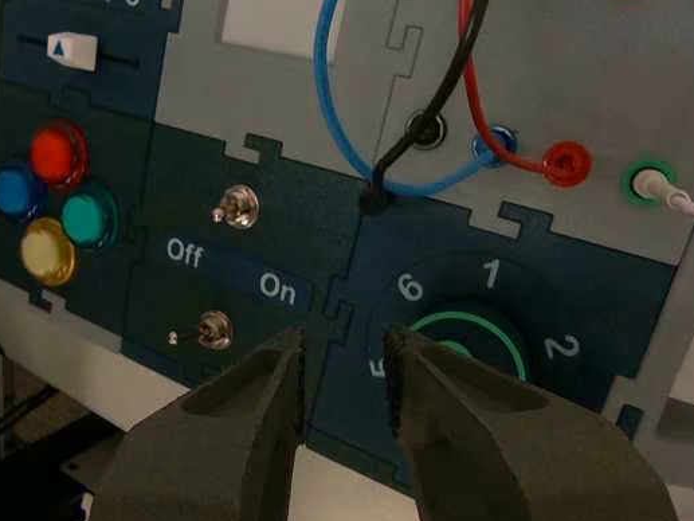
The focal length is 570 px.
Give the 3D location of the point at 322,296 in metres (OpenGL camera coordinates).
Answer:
(-0.010, -0.013, -0.217)

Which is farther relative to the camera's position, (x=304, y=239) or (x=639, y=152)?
(x=304, y=239)

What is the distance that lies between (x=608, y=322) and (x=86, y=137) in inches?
8.75

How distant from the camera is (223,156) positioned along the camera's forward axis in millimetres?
224

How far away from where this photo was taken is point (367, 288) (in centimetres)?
21.0

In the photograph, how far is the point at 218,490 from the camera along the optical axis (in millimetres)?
70

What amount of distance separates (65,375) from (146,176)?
22.7 cm

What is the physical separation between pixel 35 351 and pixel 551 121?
15.06 inches

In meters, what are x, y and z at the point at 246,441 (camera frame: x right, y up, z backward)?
(-0.014, -0.025, -0.079)

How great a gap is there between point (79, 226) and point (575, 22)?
209 mm

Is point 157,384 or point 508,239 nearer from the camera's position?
point 508,239

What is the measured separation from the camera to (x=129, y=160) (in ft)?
0.793

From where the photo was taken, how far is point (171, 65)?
0.743 ft

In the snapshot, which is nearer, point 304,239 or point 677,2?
point 677,2

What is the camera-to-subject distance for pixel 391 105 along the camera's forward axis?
196 mm

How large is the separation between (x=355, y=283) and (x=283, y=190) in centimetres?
4.5

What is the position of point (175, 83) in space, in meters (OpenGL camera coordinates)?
(-0.070, 0.072, -0.227)

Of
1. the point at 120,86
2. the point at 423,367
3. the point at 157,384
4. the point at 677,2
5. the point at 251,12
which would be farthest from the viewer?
the point at 157,384

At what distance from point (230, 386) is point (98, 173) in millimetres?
187

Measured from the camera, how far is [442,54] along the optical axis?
0.614 feet

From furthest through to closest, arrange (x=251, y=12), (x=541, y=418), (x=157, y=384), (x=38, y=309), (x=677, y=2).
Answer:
(x=157, y=384) > (x=38, y=309) > (x=251, y=12) > (x=677, y=2) > (x=541, y=418)

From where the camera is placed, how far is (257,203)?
22.1cm

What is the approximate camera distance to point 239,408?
9.0 cm
